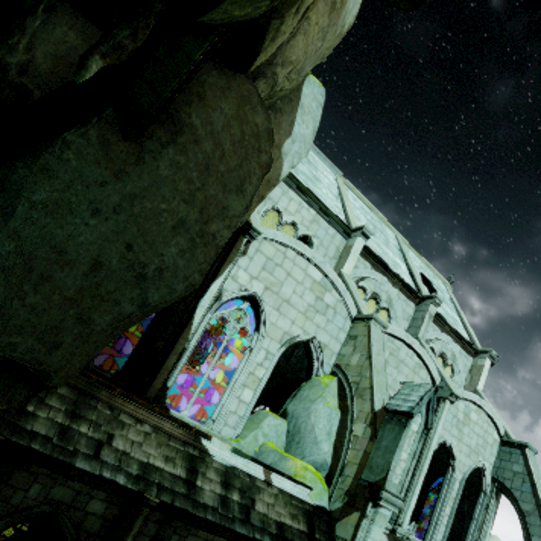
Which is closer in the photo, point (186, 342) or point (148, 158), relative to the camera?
point (148, 158)

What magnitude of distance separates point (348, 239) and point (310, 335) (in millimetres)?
7324

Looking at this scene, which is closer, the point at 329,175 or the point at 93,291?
the point at 93,291

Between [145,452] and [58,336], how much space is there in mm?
4443

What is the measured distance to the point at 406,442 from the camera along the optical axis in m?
13.2

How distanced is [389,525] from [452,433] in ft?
17.8

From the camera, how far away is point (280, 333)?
55.5ft

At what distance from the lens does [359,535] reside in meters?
12.2

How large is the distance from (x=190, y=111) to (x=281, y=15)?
1920mm

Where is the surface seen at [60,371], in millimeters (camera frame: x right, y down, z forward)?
(-3232, 1619, 7938)

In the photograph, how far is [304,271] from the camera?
17.8m

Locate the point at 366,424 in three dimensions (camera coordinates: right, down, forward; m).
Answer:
(3.06, 4.87, 14.63)

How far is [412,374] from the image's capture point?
20.2m

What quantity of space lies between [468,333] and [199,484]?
22787 mm

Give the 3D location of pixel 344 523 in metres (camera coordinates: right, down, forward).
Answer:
(2.10, 7.15, 12.96)

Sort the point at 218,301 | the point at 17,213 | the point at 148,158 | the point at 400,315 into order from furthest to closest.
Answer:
1. the point at 400,315
2. the point at 218,301
3. the point at 148,158
4. the point at 17,213

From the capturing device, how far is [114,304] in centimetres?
813

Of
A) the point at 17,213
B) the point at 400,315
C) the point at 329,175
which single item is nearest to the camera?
the point at 17,213

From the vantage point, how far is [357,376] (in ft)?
53.8

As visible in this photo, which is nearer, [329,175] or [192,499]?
[192,499]

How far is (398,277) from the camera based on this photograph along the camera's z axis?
24.9 meters

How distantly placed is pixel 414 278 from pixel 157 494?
20.3 metres

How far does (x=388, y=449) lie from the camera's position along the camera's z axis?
13164 millimetres
